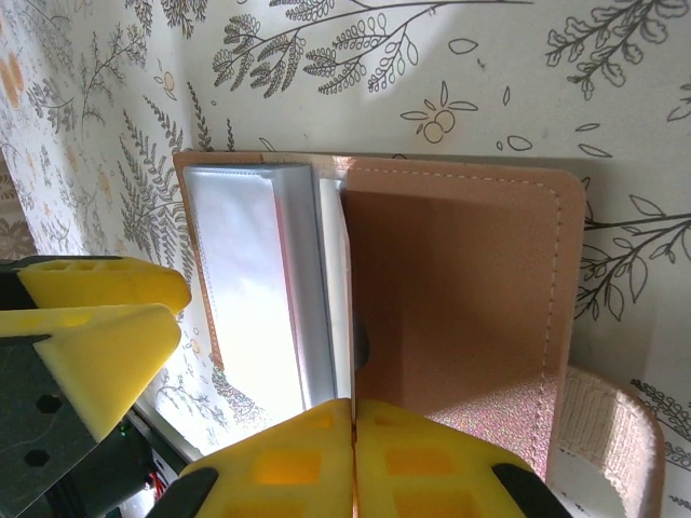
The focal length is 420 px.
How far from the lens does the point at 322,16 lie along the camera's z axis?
0.361ft

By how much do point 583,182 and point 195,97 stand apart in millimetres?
143

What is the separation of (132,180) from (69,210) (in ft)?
0.52

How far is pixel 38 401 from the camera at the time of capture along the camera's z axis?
11.5 centimetres

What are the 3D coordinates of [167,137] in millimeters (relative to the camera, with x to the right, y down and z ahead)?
(-82, -55, 190)

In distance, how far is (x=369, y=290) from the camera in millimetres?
118

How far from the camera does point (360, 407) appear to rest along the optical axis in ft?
0.28

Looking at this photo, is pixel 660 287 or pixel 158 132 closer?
pixel 660 287

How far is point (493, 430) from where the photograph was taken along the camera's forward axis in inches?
4.04

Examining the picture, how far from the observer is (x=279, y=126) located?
0.444 feet

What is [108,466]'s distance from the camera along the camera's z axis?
1.190ft

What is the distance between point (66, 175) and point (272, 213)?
285 mm

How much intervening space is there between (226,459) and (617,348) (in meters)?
0.08

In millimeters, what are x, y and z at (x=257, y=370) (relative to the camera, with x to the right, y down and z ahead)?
(-35, 43, 163)

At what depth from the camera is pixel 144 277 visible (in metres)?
0.17

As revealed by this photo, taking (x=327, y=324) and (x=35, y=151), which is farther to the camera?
(x=35, y=151)

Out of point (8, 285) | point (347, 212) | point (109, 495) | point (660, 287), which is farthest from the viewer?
point (109, 495)

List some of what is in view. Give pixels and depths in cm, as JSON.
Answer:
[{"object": "brown cover", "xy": [464, 291], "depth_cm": 9.6}]
